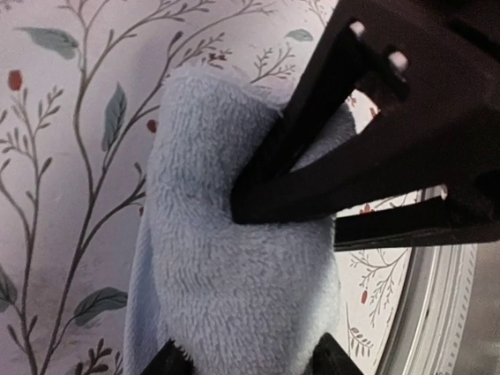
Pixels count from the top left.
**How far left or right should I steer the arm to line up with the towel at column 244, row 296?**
Around 0.2 cm left.

